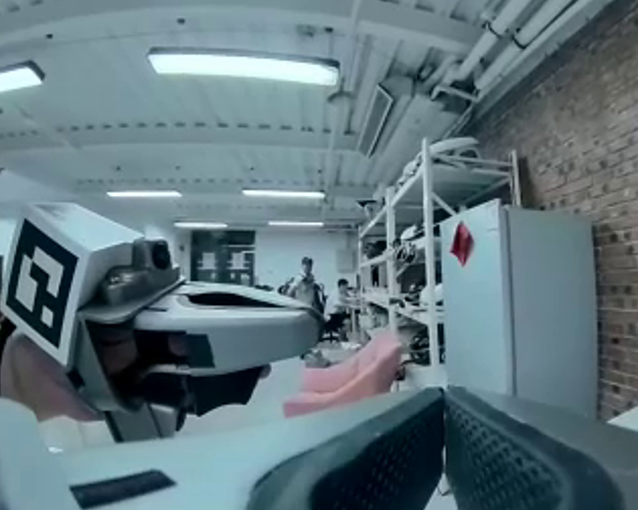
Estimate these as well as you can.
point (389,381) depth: 1728mm
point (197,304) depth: 220mm
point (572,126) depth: 1090mm
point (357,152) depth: 3523mm
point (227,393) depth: 234mm
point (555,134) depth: 1219mm
